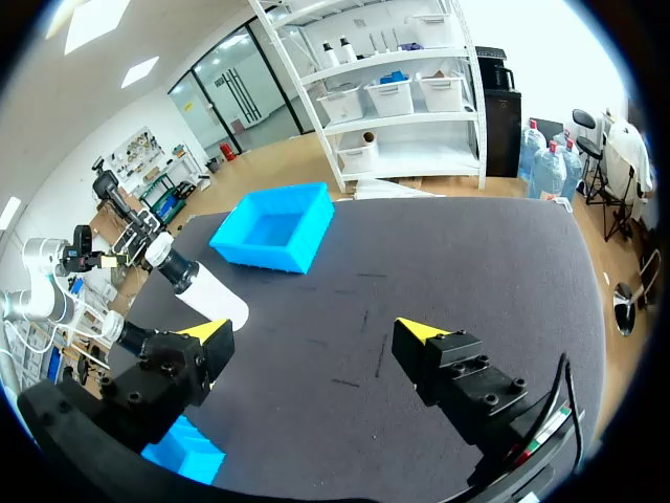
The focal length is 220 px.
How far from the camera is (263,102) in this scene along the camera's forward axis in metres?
3.10

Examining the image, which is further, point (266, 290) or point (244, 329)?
point (266, 290)

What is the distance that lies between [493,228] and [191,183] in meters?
4.83

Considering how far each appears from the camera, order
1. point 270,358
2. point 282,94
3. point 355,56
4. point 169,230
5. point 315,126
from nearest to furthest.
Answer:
point 270,358 < point 355,56 < point 315,126 < point 282,94 < point 169,230

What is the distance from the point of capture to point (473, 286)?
0.816 ft

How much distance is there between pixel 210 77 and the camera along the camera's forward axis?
9.180ft

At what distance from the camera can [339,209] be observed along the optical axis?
456mm

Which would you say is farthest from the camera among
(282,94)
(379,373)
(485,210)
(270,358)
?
(282,94)

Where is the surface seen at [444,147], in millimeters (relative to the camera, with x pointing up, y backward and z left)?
(774, -1435, -959)

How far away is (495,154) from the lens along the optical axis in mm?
1076

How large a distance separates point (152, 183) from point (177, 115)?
1688 millimetres

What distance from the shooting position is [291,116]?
127.00 inches

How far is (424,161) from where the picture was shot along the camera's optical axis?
4.620ft

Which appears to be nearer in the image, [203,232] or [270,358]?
[270,358]

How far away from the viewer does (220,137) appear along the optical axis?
3886mm

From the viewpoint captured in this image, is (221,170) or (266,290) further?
(221,170)

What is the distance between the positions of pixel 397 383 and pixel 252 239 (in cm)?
41.5

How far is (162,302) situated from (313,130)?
3493 mm

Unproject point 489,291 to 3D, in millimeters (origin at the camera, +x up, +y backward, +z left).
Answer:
(-63, -233, -226)

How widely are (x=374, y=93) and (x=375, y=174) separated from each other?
61.4cm

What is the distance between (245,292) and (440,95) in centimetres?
134.8

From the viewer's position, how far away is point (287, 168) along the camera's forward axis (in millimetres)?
2676

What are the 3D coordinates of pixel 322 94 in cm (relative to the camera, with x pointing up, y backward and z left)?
(106.7, -131.2, -0.1)
